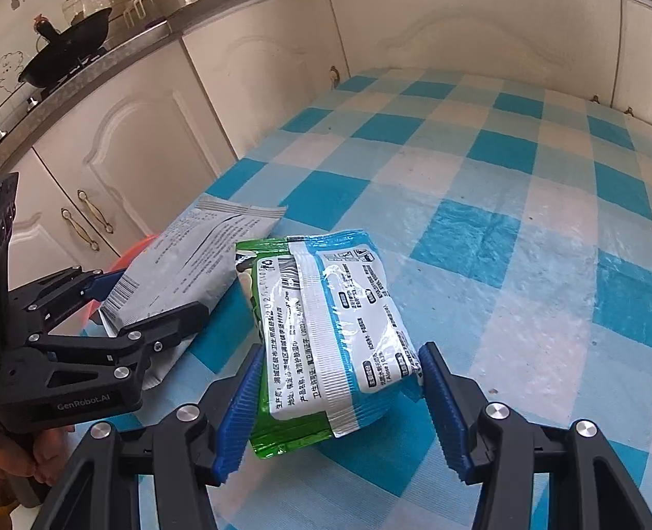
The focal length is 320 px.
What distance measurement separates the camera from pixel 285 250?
151mm

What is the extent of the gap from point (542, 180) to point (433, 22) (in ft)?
0.941

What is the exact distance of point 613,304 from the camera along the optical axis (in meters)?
0.120

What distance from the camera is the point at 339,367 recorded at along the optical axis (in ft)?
0.335

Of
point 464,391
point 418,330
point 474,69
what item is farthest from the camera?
point 474,69

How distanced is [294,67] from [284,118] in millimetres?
134

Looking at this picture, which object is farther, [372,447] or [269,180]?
[269,180]

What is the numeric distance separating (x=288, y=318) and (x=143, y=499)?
13.9 cm

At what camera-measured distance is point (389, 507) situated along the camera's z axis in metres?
0.099

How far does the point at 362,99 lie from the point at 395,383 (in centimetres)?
33.8

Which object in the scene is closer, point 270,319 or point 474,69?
point 270,319

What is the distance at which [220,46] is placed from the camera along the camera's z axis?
0.524 m

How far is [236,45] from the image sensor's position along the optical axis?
0.506m

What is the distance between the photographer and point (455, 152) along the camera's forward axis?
233 mm

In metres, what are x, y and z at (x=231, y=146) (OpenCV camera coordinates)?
(-0.262, -0.323, 0.802)

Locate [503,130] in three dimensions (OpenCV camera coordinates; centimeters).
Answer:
(16.2, -12.5, 24.1)

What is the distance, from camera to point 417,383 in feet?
0.339

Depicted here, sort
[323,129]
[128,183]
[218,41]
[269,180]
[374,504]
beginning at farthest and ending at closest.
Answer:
1. [128,183]
2. [218,41]
3. [323,129]
4. [269,180]
5. [374,504]

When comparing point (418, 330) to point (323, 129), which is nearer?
point (418, 330)

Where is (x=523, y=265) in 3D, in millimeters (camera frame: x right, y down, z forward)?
(110, 0, 153)

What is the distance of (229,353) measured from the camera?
0.166 meters

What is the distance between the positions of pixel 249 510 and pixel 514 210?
22.7 cm

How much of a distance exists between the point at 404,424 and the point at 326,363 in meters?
0.052
